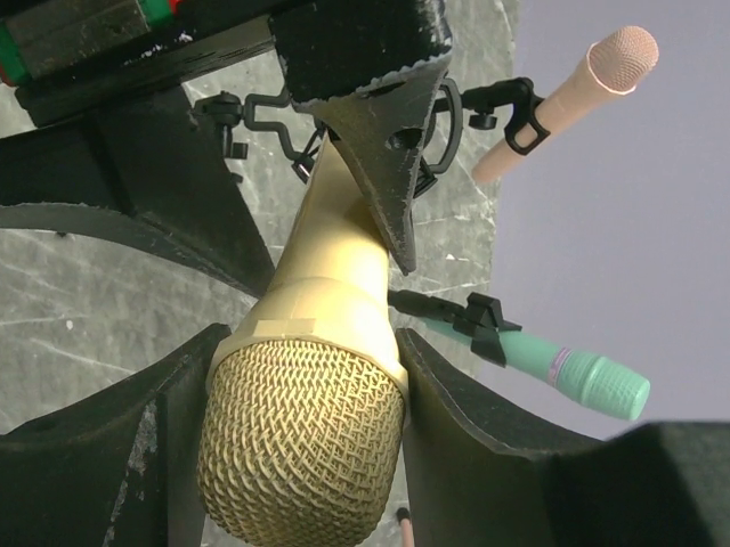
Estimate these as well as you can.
Operator: More than 210 millimetres between the camera and the spot at (185, 465)? Reply YES or NO.
Robot: NO
Operator: Give the depth of the spot at (146, 397) relative to the camera.
Robot: 83 millimetres
Operator: dist the spot at (185, 465) to the spot at (146, 397)?
Robot: 18 millimetres
Operator: Compared with the spot at (216, 449), is the spot at (642, 225) farther from the camera? Reply YES or NO.
Robot: YES
Operator: So which is further, the spot at (542, 407) or the spot at (232, 423)?
Robot: The spot at (542, 407)
Operator: Tell me how far into the scene the spot at (155, 207) sits, measured from the camera.
Robot: 122 millimetres
